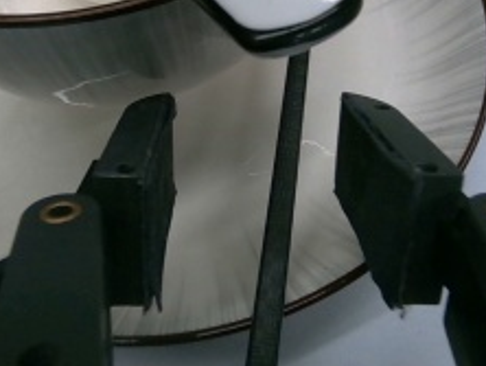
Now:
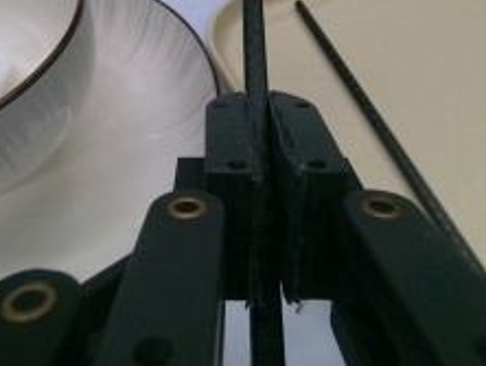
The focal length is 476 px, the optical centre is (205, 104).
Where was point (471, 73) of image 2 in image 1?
out of view
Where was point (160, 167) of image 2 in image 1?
[376, 55]
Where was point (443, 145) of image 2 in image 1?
out of view
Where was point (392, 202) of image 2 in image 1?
on the gripper
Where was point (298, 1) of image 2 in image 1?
out of view
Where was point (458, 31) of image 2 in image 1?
out of view
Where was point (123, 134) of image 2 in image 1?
hidden
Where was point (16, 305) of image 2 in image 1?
on the gripper
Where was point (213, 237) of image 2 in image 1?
on the gripper
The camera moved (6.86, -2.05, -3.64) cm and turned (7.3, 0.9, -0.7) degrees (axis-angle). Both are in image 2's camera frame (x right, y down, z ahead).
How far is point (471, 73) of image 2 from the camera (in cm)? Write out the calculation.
In image 1: out of view, so can't triangulate
Depth by eye ~ 21.1 cm
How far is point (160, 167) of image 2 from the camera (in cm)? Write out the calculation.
In image 1: (376, 55)
Lens distortion: small
Corrected for the turn = (376, 55) rotated by (-7.3, -0.9, 0.7) degrees = (367, 118)
Disparity in x = 367 - 160 = 207 px
Pixels from centre = 367 - 205 = 162 px
Depth = (focal length * move right - pixels from centre * move ahead) / disparity = (476 * 6.86 - 162 * (-3.64)) / 207 = (3265.36 - (-589.68)) / 207 = 3855.04 / 207 = 18.6 cm
